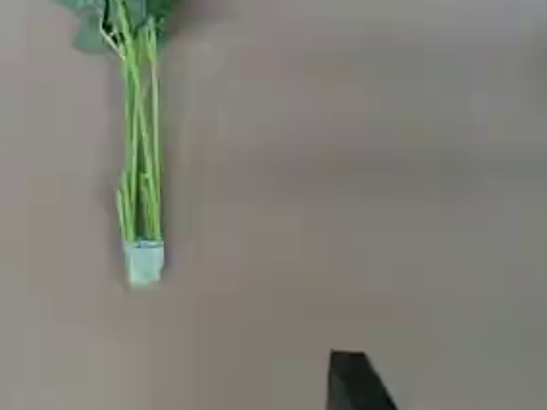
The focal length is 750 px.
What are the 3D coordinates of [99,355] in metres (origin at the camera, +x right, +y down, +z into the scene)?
(-0.157, 0.135, 0.672)

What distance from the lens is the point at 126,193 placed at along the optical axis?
24.40 inches

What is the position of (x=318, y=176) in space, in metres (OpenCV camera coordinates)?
(0.036, -0.025, 0.648)

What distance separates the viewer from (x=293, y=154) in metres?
0.640

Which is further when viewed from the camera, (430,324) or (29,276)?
(430,324)

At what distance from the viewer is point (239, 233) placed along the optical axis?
65.5cm

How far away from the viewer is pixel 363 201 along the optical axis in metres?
0.660

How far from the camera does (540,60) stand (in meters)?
0.642

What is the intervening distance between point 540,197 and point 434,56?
0.505ft

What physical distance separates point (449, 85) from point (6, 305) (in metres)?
0.424

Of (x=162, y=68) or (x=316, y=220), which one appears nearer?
(x=162, y=68)

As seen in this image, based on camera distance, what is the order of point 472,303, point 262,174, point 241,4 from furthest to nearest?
point 472,303, point 262,174, point 241,4

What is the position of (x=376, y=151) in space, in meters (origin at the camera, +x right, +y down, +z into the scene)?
(0.084, -0.046, 0.648)

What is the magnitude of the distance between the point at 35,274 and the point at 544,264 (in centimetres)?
44.1

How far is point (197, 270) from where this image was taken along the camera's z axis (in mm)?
660

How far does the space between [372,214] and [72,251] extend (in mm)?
260

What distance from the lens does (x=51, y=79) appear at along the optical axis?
0.595 meters

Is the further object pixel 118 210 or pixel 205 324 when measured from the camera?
pixel 205 324

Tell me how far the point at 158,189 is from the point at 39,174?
0.103 m

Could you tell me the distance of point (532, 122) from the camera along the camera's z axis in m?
0.657

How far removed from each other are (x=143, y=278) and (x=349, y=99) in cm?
23.2

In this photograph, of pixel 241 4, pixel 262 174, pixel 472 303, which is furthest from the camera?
pixel 472 303

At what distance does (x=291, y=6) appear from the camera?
0.603 metres
